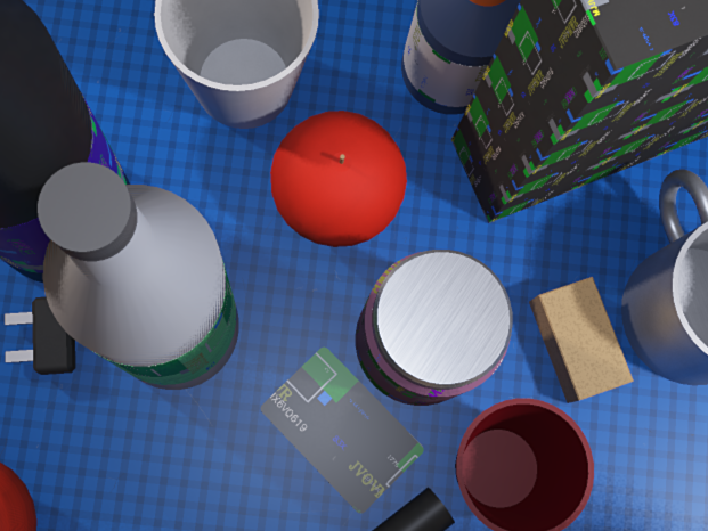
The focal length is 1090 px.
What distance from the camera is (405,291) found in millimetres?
553

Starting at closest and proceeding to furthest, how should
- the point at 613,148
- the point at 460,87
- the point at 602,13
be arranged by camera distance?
the point at 602,13, the point at 613,148, the point at 460,87

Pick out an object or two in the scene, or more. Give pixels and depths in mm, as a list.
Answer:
- jar (433, 327): 551 mm
- bottle (137, 277): 412 mm
- box (635, 47): 415 mm

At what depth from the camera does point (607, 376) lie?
2.070 feet

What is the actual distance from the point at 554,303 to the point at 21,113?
34.0cm

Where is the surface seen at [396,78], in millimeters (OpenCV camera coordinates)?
(27, -119, 686)

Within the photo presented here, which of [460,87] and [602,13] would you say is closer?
[602,13]

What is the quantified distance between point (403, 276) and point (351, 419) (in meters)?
0.127

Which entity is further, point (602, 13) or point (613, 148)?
point (613, 148)

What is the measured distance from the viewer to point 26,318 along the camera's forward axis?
2.079ft

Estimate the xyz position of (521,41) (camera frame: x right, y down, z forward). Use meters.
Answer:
(0.077, -0.102, 0.496)

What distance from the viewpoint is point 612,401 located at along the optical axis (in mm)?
657

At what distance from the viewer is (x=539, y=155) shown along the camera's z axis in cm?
53.2

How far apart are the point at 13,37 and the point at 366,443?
0.330m

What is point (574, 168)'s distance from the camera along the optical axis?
0.598 m

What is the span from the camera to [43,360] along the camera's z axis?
2.046 feet

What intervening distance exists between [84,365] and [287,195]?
160 millimetres

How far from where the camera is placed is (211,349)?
54.6 centimetres
